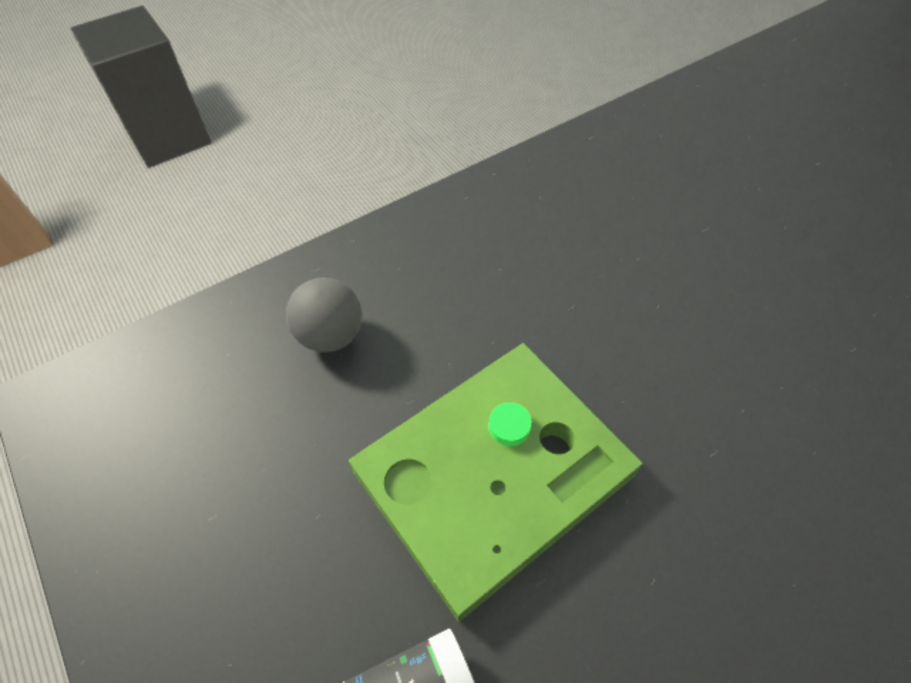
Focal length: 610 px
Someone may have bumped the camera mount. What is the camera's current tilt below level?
56°.
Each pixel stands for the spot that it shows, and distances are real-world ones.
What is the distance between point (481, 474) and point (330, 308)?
7.4 inches.
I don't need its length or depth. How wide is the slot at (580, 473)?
0.7 inches.
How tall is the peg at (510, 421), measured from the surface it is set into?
0.4 inches.
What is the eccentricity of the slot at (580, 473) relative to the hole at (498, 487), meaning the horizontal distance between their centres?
2.6 inches.
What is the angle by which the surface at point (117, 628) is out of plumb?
90°.
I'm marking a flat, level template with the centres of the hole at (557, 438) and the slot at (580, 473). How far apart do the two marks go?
1.3 inches.
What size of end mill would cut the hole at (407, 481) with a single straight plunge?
1.4 inches.
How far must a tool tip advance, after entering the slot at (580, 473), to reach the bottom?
0.2 inches.
